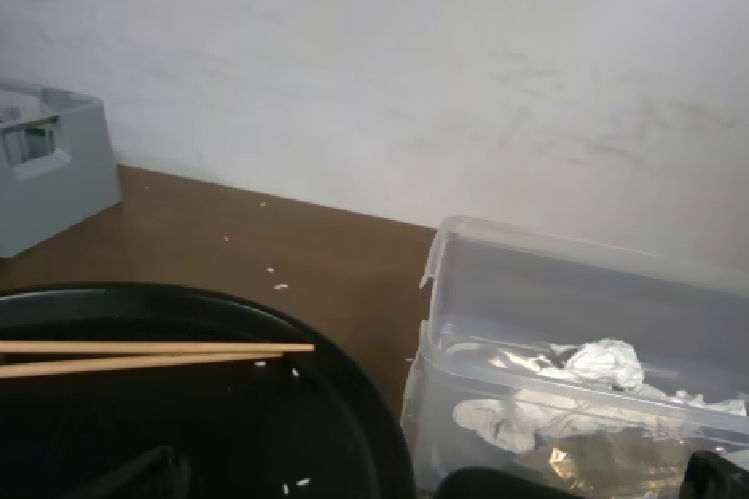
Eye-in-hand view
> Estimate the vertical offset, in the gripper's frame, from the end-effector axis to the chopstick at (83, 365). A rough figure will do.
11 centimeters down
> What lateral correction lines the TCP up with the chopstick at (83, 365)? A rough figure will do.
23 centimeters to the left
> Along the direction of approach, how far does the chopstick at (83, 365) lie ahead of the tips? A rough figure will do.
~21 centimeters
